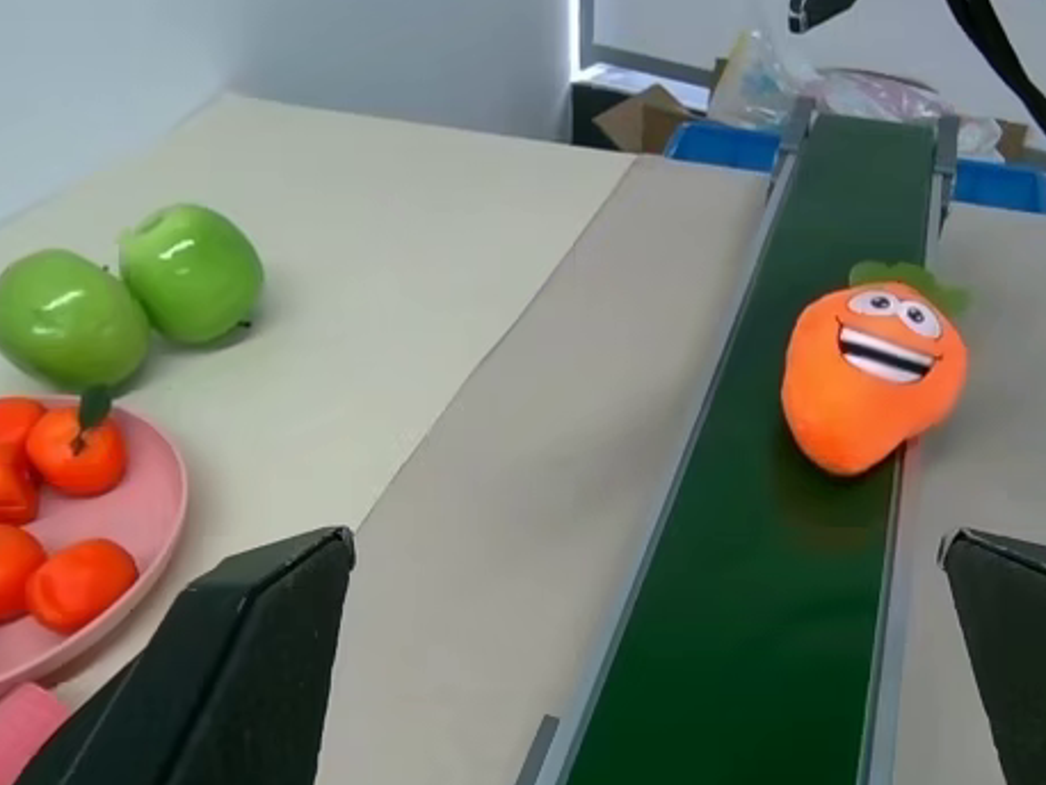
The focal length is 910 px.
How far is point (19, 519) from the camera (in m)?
0.41
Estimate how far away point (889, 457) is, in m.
0.37
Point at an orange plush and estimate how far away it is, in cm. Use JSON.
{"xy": [875, 352], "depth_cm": 35.3}
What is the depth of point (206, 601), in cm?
7.6
